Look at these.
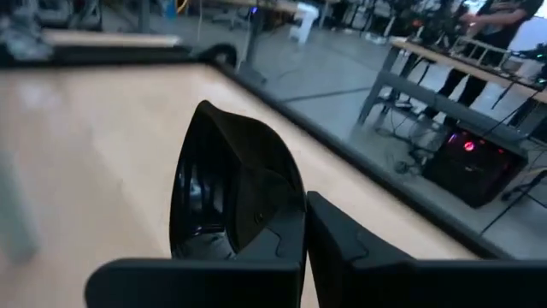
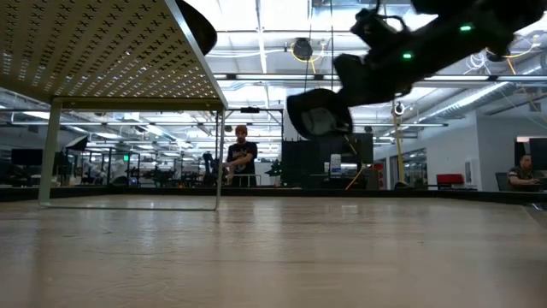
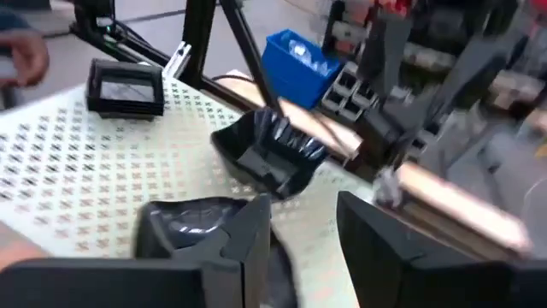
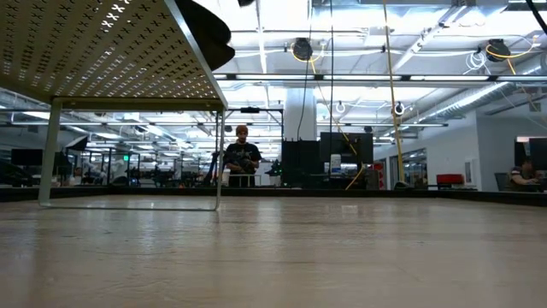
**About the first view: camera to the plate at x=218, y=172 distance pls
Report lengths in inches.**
5.3 in

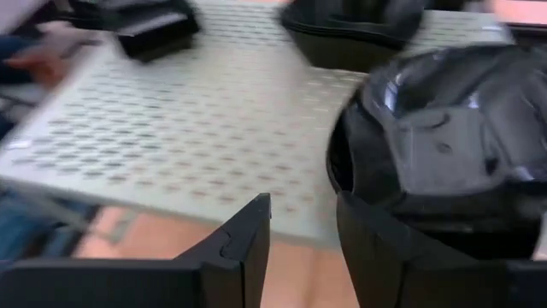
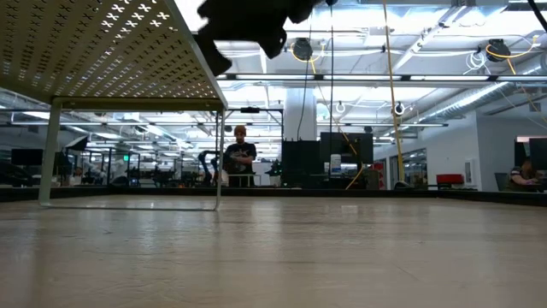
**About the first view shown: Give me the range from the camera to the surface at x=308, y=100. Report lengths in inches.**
111.4 in

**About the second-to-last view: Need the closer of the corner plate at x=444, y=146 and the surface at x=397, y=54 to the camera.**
the corner plate at x=444, y=146

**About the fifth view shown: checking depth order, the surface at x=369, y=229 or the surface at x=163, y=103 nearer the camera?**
the surface at x=369, y=229

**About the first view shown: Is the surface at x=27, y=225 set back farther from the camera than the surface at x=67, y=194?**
no

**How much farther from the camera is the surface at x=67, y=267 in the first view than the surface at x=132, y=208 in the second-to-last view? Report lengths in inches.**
2.4 in

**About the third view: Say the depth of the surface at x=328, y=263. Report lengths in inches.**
8.9 in

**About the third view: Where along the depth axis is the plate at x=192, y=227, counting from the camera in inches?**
6.2 in

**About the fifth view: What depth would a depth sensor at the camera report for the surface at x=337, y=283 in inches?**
9.4 in

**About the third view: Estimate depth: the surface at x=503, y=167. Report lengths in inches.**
107.4 in

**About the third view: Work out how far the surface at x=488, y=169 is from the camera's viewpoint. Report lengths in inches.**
102.7 in

